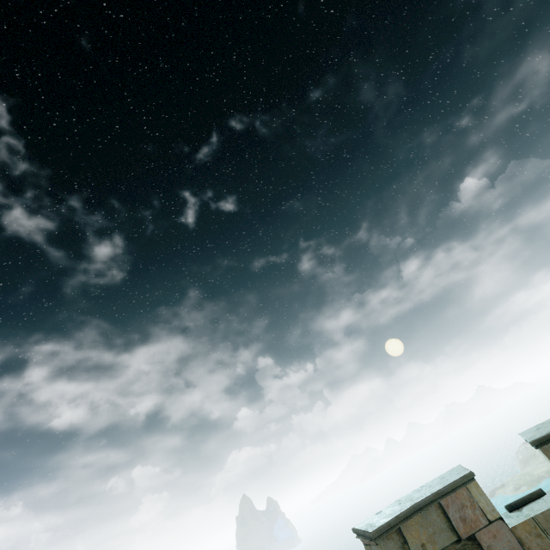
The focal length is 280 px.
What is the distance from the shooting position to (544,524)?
4.82 meters

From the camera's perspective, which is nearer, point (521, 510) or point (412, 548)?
point (412, 548)

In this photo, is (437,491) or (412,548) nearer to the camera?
(412,548)

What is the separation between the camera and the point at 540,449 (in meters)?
5.24

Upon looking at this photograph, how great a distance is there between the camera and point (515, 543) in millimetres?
4820

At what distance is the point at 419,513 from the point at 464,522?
2.50 ft

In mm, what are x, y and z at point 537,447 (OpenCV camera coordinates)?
(5012, 3289, 5250)

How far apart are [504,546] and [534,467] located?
107 metres

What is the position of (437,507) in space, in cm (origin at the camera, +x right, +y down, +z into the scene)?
(310, 442, 523)

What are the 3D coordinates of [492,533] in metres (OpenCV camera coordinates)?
(3.90, 4.63, 4.93)

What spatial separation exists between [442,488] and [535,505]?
1646 mm

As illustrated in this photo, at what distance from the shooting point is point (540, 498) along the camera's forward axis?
17.3 ft

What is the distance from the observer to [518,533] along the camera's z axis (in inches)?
192

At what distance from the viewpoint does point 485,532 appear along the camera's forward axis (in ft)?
16.2

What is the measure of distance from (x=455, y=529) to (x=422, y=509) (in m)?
0.56

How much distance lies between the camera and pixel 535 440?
17.2ft

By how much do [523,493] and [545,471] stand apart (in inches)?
354

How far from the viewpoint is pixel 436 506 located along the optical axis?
5.24m

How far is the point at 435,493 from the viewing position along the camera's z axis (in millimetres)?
5297

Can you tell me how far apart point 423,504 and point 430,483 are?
0.71 meters
